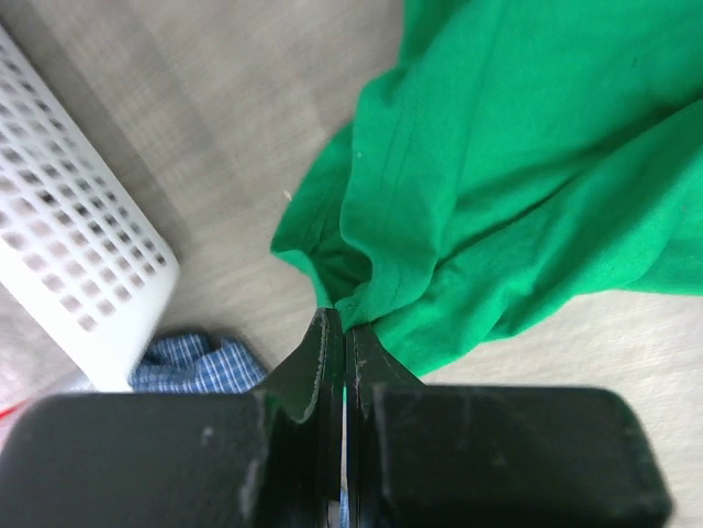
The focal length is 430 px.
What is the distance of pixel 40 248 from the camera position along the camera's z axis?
0.170 meters

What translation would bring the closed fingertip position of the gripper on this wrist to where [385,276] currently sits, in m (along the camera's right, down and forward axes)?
(0.017, -0.014, 0.039)

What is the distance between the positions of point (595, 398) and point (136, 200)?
27.2cm

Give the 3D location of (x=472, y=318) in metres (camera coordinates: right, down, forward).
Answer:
(0.057, 0.024, 0.203)

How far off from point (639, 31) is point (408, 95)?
0.290 feet

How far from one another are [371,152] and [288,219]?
6.0cm

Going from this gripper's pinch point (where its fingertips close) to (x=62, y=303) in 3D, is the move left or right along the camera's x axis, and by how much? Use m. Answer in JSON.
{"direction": "left", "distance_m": 0.107}

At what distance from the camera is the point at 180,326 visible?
0.301 m

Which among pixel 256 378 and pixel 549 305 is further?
pixel 256 378

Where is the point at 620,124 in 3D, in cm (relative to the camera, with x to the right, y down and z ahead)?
(11.0, -5.8, 17.6)

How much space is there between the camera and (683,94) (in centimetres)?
16.5

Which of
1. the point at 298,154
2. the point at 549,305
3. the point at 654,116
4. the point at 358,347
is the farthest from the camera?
the point at 298,154

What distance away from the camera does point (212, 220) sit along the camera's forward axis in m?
0.251

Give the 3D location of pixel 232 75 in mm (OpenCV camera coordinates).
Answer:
(-58, -92, 207)

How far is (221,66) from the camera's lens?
0.206m

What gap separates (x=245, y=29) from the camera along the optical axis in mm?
195

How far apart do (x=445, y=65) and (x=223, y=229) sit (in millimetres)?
152

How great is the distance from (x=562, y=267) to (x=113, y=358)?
7.73 inches

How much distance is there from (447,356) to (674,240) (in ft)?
0.363

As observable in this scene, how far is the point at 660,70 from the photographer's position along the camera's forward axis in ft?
0.537

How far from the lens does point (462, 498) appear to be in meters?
0.030

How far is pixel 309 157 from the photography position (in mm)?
218

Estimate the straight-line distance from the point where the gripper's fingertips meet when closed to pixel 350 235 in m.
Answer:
0.057

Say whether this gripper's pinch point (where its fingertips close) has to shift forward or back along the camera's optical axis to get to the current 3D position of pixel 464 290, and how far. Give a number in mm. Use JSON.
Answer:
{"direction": "forward", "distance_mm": 54}

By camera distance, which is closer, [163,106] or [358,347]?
[358,347]

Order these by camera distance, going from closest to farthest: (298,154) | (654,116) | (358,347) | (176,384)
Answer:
(358,347) < (654,116) < (298,154) < (176,384)

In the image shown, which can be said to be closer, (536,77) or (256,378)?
(536,77)
